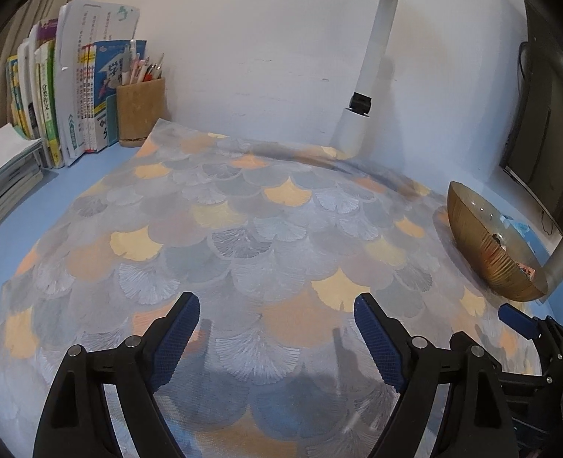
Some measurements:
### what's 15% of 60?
15% of 60 is 9.

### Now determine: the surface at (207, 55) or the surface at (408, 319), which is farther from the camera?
the surface at (207, 55)

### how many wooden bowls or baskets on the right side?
one

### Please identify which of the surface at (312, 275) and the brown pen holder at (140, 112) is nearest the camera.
the surface at (312, 275)

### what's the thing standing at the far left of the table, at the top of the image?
a row of books and folders

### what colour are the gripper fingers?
black

